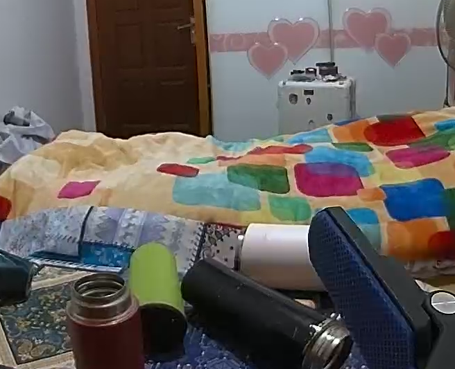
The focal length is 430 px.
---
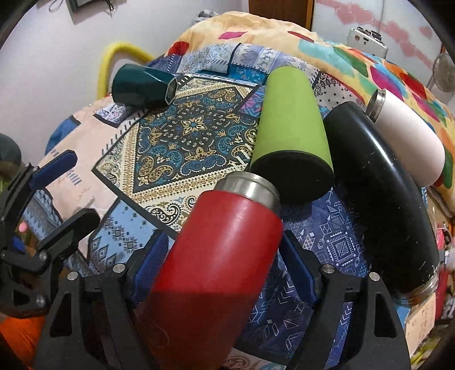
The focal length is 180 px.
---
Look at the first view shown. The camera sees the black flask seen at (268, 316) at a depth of 402 mm.
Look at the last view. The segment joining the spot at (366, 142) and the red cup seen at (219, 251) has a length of 143 mm.
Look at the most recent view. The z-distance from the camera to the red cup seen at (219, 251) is 77 mm.
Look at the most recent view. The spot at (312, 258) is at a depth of 76 mm.
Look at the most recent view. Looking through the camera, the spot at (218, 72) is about 403 mm away.
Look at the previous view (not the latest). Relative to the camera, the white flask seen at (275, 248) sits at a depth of 512 mm.
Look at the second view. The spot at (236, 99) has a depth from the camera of 228 mm.
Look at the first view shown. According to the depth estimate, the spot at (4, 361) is 382 mm from the camera.
